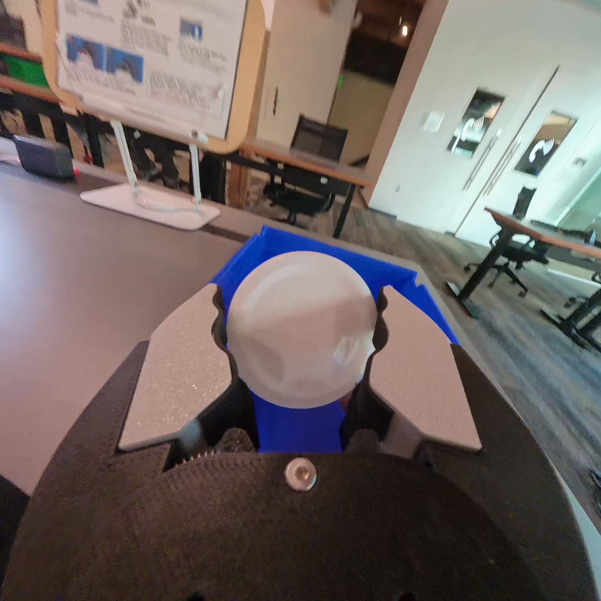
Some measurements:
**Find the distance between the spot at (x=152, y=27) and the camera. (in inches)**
15.4 in.

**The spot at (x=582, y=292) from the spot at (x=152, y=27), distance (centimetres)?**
520.0 cm.

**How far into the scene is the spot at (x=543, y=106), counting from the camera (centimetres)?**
349.2 cm.

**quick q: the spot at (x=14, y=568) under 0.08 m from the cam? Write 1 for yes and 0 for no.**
1

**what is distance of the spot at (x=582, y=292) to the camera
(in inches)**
138.1 in.

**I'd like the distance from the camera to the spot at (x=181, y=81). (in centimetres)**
41.3 cm.

